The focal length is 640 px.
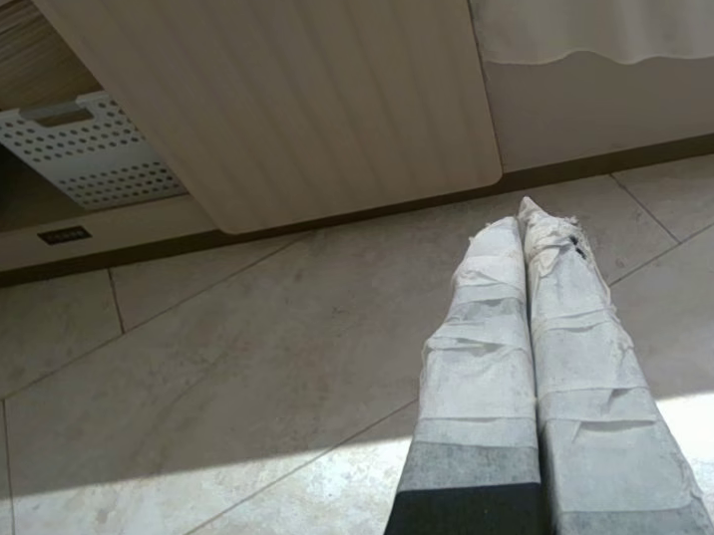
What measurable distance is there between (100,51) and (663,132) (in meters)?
0.68

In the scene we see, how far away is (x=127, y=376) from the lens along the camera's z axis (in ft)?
3.16

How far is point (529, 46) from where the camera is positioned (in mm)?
692

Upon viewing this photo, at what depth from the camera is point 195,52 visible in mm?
724

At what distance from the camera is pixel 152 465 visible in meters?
0.87

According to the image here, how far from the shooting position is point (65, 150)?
96.2cm

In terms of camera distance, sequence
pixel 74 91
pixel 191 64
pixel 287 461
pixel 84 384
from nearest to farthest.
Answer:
pixel 191 64, pixel 287 461, pixel 74 91, pixel 84 384

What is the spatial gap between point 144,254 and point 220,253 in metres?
0.12

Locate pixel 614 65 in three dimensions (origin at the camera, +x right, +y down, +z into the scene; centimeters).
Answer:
(30.2, -23.9, 71.4)

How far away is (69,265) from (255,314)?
35.1 centimetres

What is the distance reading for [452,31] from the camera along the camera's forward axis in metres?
0.68

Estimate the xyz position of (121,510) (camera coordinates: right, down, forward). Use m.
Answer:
(-0.282, 0.298, 0.846)

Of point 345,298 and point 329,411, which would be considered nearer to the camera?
point 329,411

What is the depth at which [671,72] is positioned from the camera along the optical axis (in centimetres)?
71.9

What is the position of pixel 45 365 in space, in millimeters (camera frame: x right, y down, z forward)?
(-445, 142, 1027)

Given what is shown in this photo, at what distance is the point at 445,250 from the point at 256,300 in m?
0.28

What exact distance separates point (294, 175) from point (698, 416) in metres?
0.58

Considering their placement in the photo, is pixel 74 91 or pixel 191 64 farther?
pixel 74 91

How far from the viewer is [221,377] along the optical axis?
2.980 feet

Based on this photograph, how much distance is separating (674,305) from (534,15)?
0.38 m

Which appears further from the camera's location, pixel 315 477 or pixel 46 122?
pixel 46 122

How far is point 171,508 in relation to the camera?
82.2cm

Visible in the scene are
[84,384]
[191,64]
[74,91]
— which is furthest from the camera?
[84,384]
